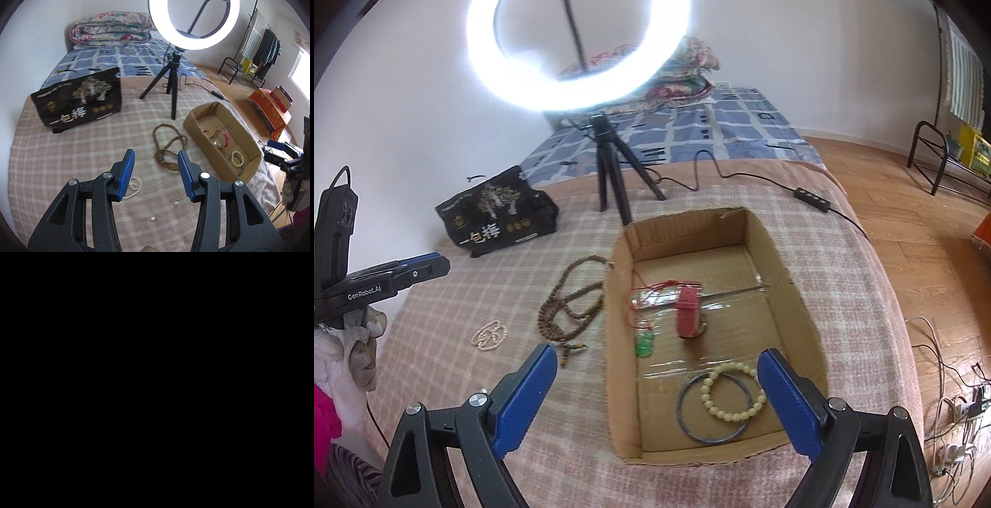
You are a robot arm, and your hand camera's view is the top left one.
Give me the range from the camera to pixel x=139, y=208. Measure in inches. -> 7.7
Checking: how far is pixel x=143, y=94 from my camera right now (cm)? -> 40.5
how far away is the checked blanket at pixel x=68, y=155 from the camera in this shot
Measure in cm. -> 22.9
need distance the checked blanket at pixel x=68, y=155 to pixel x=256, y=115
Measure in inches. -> 73.4
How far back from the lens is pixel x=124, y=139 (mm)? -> 295
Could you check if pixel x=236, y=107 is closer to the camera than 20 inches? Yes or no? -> no
